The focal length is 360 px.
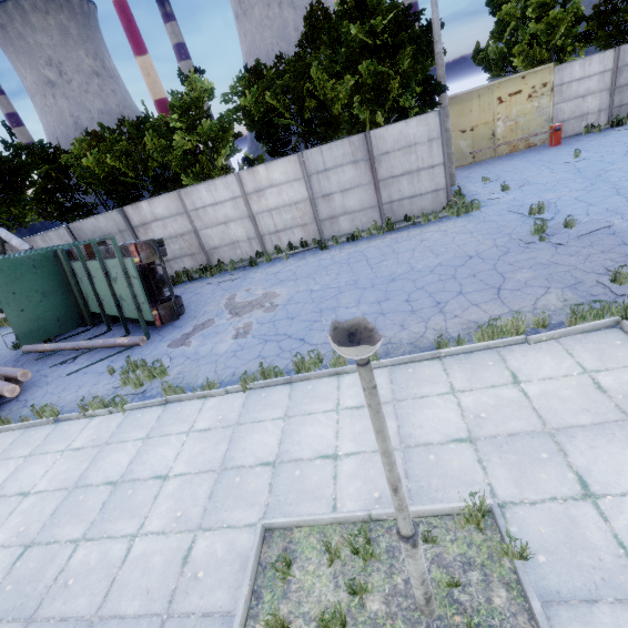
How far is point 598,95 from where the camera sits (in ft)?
64.5

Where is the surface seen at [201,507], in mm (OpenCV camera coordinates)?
(-1705, 2928, 5306)

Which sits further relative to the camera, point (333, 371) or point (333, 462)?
point (333, 371)

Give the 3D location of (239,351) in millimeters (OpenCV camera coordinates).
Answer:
(-1963, 978, 9255)

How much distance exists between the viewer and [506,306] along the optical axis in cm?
769

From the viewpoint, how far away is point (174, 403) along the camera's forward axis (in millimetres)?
7960

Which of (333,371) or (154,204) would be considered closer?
(333,371)

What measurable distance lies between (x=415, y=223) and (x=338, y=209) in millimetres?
3302

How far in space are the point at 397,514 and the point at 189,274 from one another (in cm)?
1607

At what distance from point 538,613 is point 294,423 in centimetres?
405

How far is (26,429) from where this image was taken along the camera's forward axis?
8737 millimetres

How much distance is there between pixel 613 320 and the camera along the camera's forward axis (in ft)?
20.4

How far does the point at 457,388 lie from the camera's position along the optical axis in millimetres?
5986

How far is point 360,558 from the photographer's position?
4078 millimetres

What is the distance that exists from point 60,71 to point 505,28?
309 feet

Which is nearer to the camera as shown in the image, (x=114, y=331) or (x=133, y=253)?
(x=133, y=253)

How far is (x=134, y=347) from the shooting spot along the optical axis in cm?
1137

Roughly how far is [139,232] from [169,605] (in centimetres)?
1569

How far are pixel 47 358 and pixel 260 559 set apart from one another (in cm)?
1226

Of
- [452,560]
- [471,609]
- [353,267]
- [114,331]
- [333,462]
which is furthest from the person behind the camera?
[114,331]

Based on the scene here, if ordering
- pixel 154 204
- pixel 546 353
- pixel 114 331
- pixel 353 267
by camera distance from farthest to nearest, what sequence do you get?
pixel 154 204
pixel 114 331
pixel 353 267
pixel 546 353

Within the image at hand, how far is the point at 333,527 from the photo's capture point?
4.49m

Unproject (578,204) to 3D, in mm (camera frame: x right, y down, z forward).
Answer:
(8552, -3525, 11561)
